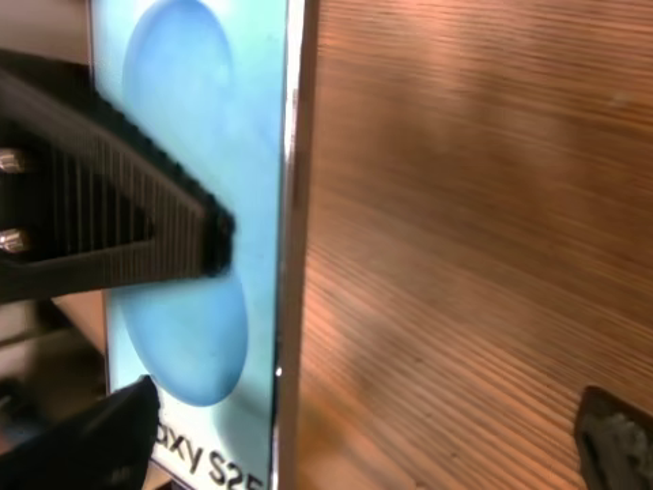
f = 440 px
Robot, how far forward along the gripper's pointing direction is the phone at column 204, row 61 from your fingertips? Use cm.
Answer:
~2.1 cm
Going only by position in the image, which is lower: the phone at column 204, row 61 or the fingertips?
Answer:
the fingertips
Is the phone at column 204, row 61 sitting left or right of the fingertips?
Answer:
left
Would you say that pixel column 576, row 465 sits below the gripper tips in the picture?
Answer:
yes
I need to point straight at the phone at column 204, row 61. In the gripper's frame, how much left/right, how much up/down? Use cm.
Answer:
left: 3.2 cm, up: 6.8 cm
